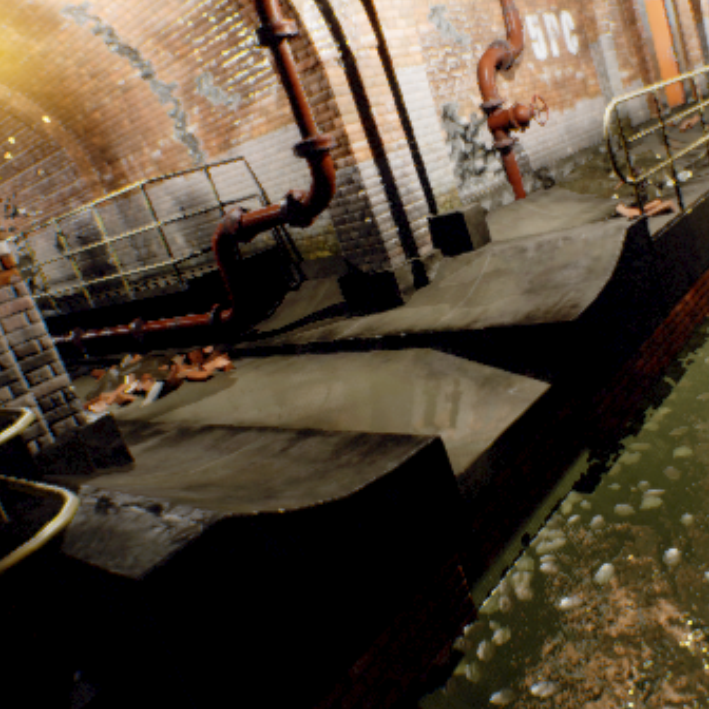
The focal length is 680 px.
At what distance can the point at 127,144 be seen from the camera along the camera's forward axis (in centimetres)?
1057

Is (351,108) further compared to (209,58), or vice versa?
(209,58)

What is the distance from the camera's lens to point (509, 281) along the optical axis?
604 cm

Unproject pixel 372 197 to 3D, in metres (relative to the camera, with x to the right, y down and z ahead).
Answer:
(0.22, -1.61, 6.78)

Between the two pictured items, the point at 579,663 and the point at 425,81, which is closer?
the point at 579,663

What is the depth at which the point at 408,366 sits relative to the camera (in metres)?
5.63

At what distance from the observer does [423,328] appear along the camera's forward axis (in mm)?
6035

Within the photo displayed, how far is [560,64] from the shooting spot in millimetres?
9254

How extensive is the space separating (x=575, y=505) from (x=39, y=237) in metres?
12.5

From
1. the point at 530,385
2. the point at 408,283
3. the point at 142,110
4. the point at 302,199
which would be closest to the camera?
the point at 530,385

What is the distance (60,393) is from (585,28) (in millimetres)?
9126

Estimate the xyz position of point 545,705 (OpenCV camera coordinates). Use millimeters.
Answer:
(1380, 2450, 4826)

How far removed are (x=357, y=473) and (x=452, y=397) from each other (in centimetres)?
162

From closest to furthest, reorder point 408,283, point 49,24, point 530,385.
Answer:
point 530,385 < point 408,283 < point 49,24

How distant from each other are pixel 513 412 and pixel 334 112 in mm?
3626

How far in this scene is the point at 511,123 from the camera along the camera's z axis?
770cm

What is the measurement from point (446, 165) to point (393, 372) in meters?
2.82

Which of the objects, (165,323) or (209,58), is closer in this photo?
(209,58)

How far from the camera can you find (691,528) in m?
6.22

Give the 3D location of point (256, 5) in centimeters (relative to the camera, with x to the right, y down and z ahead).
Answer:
(-81, -301, 575)

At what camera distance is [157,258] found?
37.9 feet

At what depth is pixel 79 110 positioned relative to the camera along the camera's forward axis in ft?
35.0

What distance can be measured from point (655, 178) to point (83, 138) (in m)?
8.74
